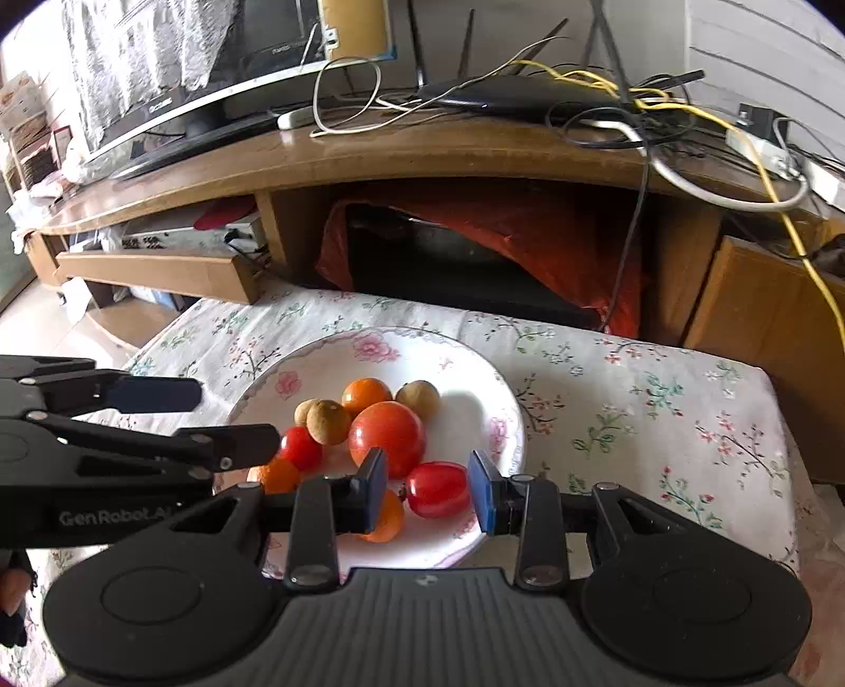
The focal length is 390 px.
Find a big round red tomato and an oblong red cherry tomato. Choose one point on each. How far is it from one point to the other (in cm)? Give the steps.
Big round red tomato: at (388, 435), depth ≈ 20.3 cm
Oblong red cherry tomato: at (439, 489), depth ≈ 19.0 cm
Offset across the image ≈ 3.6 cm
Depth offset = 20.3 - 19.0 = 1.3 cm
Total distance = √(offset across the image² + depth offset²) = √(3.6² + 1.3²) = 3.8 cm
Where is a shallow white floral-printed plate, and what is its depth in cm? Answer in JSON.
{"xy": [491, 417], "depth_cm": 23.0}
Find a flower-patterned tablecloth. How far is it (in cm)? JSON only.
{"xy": [633, 412], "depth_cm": 23.8}
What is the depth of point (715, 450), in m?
0.203
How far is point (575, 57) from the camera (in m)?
0.406
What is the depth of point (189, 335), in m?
0.351
